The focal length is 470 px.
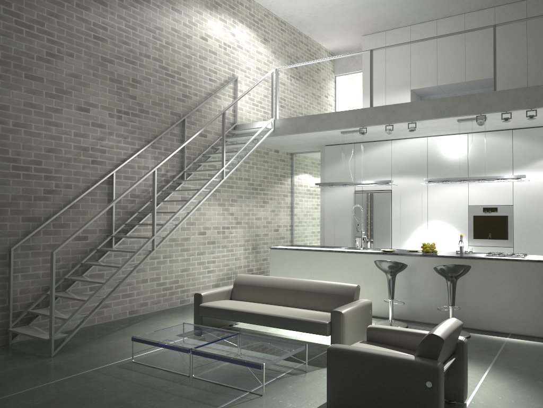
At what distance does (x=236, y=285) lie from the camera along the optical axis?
6.45m

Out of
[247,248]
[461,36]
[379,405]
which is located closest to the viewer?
[379,405]

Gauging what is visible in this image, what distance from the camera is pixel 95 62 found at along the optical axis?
657 centimetres

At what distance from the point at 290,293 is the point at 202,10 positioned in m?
5.43

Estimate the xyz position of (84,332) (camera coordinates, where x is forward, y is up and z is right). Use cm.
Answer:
(609, -166, -242)

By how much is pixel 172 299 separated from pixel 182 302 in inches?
9.8

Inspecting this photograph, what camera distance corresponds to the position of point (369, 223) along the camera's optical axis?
30.1 feet

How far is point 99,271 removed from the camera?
6601 millimetres

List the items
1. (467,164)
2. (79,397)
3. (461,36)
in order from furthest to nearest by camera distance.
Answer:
(461,36) → (467,164) → (79,397)

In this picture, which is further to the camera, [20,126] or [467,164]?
[467,164]

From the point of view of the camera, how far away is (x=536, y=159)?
25.1ft

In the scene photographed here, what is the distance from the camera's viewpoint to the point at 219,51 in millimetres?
8843

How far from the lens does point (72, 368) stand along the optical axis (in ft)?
15.3

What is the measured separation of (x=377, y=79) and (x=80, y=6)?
284 inches

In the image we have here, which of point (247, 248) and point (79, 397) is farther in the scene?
point (247, 248)

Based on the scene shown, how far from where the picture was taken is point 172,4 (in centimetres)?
783

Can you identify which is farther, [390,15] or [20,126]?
[390,15]

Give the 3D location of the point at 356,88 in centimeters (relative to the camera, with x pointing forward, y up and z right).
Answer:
(1266, 310, 229)

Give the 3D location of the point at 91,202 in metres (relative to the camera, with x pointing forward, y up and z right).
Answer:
(6.50, 0.03, -2.49)

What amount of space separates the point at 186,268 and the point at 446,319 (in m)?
4.19

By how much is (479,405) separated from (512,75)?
319 inches

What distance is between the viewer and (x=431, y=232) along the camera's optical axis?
8551 mm

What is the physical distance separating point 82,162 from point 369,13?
7161 mm
